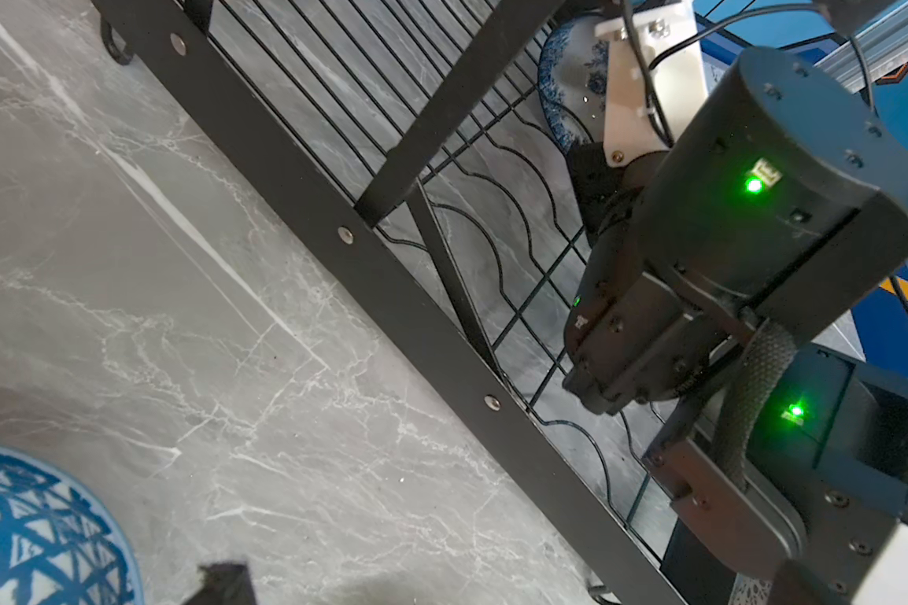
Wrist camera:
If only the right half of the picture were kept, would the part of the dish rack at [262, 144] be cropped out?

yes

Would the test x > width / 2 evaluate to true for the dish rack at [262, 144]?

no

